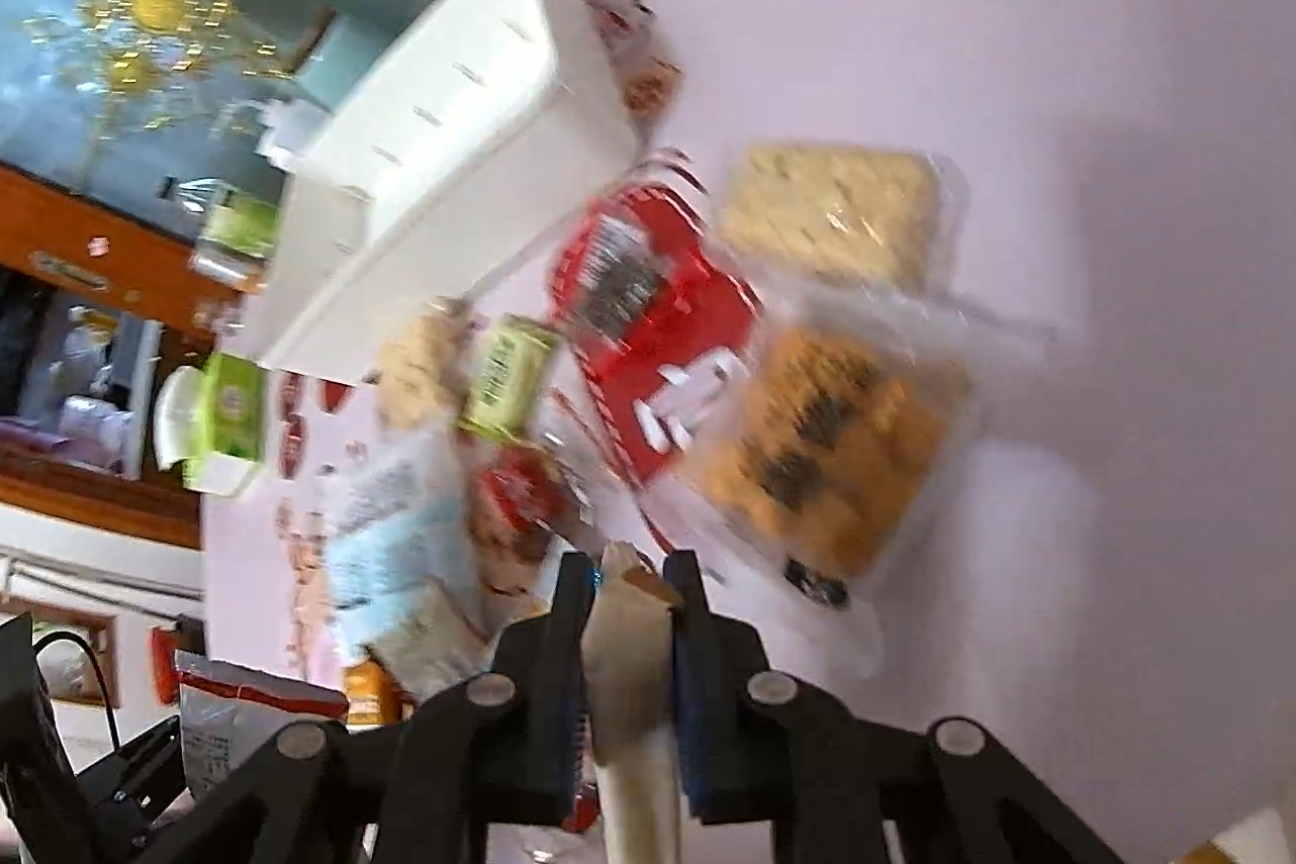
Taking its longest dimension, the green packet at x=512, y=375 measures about 7.1 centimeters.
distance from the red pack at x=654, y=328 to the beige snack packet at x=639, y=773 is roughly 22.5 centimeters
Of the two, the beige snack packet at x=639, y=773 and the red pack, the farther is the red pack.
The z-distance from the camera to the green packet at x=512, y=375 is 32.7 centimeters.
